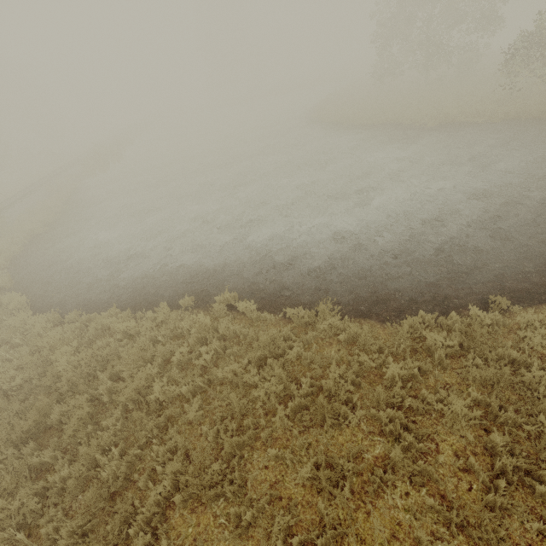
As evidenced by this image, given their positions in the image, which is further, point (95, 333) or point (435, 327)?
point (95, 333)

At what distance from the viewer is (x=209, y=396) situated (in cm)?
559

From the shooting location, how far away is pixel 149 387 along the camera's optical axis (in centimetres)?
567

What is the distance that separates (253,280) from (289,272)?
1120 millimetres

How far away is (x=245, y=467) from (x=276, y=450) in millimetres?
662

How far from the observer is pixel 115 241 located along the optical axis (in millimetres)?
13219

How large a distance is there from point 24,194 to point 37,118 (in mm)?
28417

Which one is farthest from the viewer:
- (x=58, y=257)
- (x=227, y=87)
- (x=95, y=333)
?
(x=227, y=87)

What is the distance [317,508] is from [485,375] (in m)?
3.39

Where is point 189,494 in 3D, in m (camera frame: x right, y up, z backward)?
(-1.28, -3.41, -4.20)

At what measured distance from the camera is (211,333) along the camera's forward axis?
6527 mm

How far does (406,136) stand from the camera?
1581 cm

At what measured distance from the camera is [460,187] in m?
10.1

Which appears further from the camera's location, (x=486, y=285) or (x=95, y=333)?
(x=95, y=333)

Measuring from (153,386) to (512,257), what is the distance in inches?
350

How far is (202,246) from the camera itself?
10883 mm

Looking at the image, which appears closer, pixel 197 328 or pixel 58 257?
pixel 197 328

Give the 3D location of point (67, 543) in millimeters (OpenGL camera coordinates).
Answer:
(-2967, -3904, -3947)

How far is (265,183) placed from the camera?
49.4 feet

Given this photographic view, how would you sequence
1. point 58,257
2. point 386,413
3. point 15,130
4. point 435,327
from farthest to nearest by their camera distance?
1. point 15,130
2. point 58,257
3. point 435,327
4. point 386,413

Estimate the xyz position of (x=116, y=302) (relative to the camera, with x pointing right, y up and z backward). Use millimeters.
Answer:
(-5161, -970, -9000)

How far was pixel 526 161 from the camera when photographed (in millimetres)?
10500
